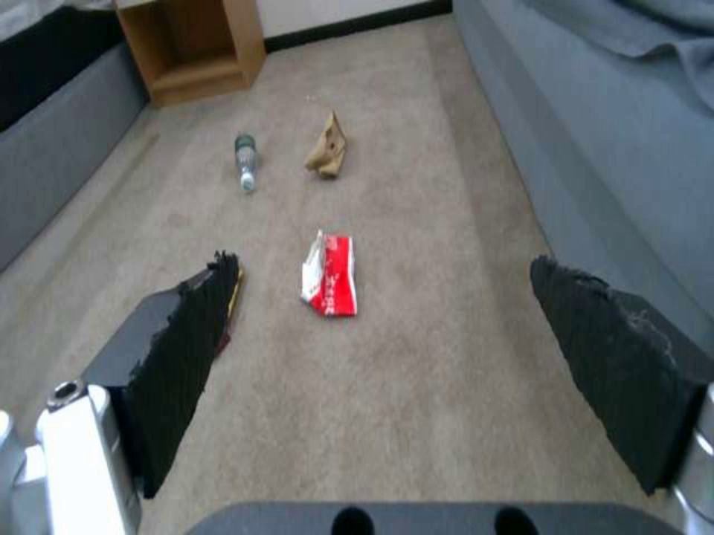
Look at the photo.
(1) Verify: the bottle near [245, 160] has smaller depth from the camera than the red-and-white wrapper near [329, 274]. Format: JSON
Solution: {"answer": false}
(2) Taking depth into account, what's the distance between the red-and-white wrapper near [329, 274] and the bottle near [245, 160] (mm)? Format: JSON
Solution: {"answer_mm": 433}
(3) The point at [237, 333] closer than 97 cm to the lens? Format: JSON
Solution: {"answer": true}
